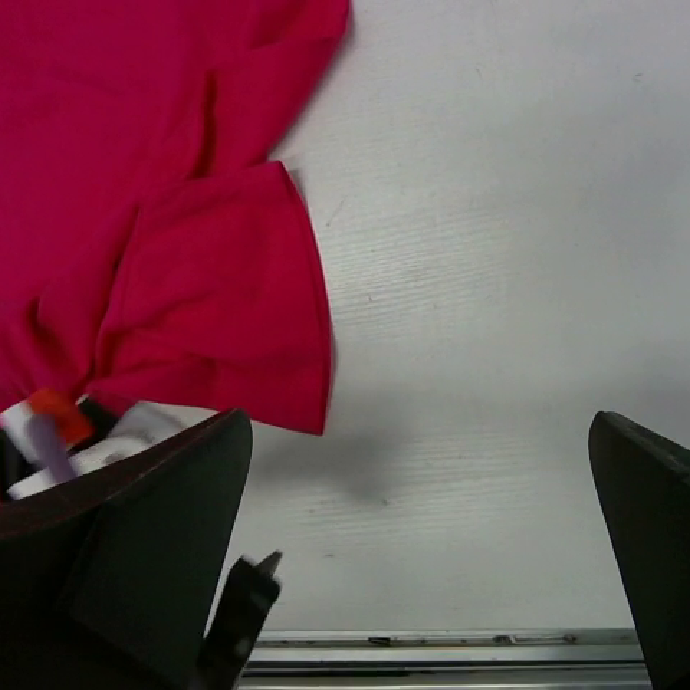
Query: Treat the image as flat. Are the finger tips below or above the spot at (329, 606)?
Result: above
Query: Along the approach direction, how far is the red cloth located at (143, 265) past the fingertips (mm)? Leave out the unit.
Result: 215
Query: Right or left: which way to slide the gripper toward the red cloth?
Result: left
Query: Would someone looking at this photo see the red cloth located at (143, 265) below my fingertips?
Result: no
